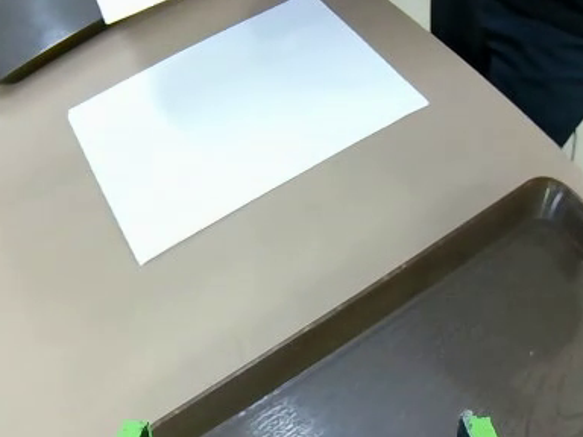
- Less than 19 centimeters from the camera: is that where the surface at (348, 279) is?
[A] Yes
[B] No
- [B]
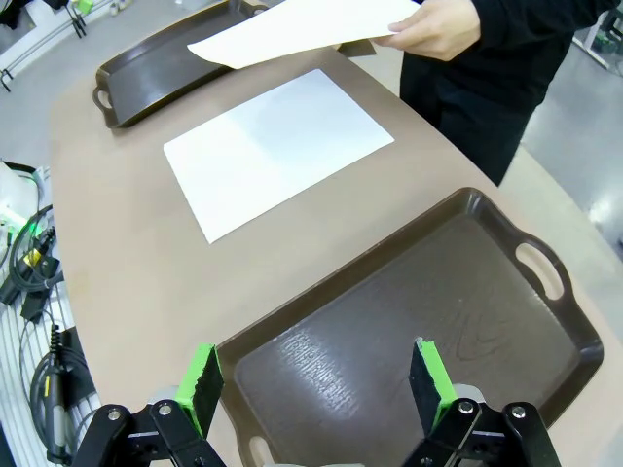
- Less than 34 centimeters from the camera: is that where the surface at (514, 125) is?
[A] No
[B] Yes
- [A]
